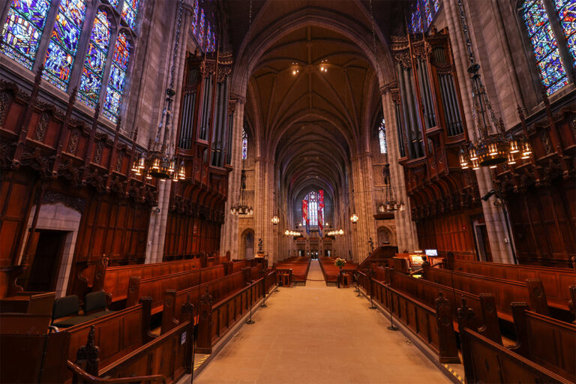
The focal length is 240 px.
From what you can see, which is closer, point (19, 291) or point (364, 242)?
point (19, 291)

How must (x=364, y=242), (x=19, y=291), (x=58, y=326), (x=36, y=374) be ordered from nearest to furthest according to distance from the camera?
1. (x=36, y=374)
2. (x=58, y=326)
3. (x=19, y=291)
4. (x=364, y=242)

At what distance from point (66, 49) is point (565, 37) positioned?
12.4m

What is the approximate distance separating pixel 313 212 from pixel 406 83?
4084cm

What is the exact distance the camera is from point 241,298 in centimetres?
579

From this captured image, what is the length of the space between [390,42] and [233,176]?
12806 mm

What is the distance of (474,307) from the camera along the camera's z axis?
3809mm

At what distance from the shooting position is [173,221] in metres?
9.51

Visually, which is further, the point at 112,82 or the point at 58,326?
the point at 112,82

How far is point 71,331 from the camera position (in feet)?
7.38

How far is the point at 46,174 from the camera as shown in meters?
4.98

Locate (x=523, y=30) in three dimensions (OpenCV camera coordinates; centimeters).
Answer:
(670, -459, 676)

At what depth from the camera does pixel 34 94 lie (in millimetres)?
4742

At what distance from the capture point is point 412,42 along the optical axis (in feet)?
34.6

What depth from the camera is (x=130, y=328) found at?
3.17 metres

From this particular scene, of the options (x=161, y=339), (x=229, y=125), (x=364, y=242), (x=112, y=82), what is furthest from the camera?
(x=364, y=242)

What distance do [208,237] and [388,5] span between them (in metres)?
17.1

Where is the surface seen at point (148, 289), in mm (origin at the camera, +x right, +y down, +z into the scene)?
(-2796, 1941, 4754)

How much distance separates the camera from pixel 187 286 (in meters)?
5.98

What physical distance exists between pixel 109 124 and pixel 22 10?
107 inches

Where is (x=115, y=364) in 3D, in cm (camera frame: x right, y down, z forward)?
(-141, 141, 194)

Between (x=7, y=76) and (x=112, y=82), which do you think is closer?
(x=7, y=76)

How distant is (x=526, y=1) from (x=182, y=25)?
11607mm
